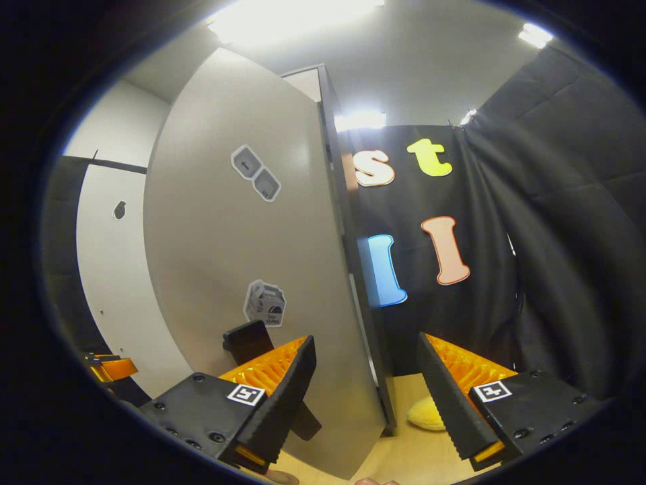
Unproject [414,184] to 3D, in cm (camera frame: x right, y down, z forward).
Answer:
(39.2, -29.4, 84.0)

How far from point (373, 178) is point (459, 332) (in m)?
0.854

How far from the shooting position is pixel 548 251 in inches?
17.38

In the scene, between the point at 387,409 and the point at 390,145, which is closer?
the point at 387,409

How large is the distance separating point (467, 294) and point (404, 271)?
319mm

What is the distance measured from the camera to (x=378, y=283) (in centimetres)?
74.1

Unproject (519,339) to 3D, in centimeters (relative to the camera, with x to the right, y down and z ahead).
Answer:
(84.5, 50.1, 55.5)

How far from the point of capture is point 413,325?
2.396 feet

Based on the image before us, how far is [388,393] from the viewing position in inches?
11.82

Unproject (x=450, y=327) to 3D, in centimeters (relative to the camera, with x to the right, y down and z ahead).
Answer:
(51.9, 40.8, 71.5)

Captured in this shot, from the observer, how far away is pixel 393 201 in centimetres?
82.7

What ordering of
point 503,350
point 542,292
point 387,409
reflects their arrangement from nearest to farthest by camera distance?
point 387,409
point 542,292
point 503,350

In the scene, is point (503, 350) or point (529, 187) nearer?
point (529, 187)

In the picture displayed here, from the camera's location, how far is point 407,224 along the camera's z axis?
79.8 centimetres

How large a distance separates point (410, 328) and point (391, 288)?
0.214 meters

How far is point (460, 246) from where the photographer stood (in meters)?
0.755

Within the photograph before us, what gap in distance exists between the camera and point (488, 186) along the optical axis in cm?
74.6

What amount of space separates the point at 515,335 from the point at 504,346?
3.38 inches

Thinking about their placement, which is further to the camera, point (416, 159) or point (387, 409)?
point (416, 159)

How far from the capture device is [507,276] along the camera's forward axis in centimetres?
65.9

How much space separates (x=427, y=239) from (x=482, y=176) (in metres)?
0.495

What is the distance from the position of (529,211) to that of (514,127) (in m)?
0.395

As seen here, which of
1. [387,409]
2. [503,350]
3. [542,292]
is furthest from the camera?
[503,350]
